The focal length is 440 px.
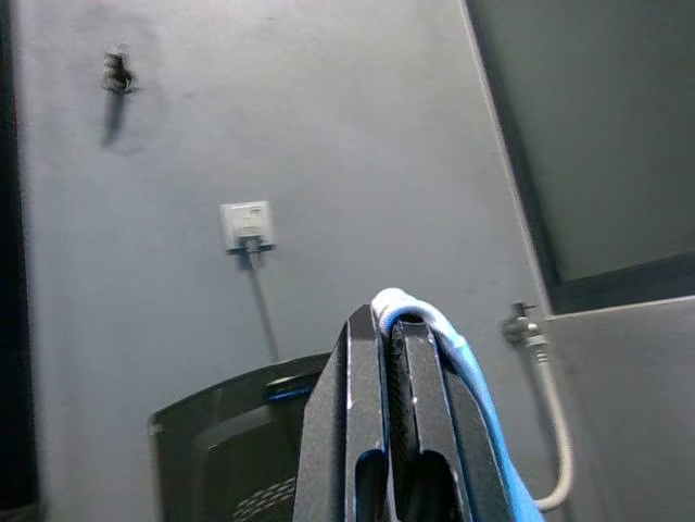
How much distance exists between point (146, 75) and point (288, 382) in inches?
25.02

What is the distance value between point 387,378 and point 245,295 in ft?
2.359

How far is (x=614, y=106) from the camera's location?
0.838m

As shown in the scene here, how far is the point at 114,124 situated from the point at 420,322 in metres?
0.865

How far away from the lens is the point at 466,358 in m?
0.089

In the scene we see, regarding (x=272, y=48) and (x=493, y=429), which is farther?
(x=272, y=48)

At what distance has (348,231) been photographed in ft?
2.810

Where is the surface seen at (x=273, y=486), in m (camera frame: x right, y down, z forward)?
(-0.098, 0.286, 0.556)

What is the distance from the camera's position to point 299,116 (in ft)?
2.901

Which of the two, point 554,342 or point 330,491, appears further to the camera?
point 554,342

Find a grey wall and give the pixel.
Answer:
(327,132)

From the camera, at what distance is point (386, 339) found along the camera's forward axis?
0.091 m

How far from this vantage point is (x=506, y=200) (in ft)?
3.205

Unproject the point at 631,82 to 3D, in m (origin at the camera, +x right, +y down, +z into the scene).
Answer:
(0.520, -0.328, 0.817)

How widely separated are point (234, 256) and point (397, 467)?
748 mm

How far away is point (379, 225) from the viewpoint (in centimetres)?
87.7

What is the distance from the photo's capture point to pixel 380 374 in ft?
0.262
